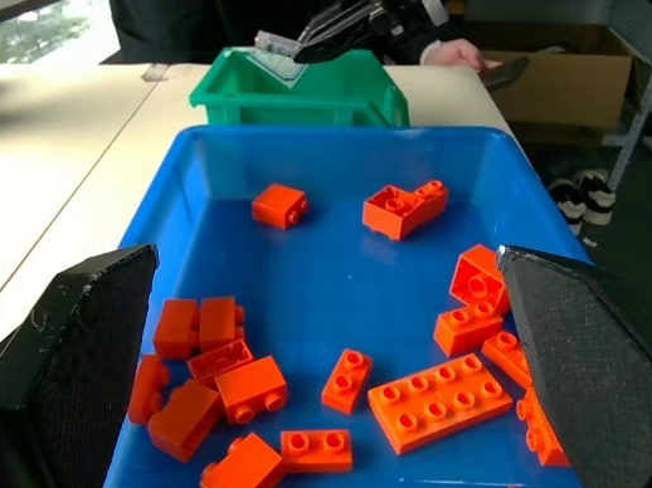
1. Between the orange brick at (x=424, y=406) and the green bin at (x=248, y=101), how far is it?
23.7 centimetres
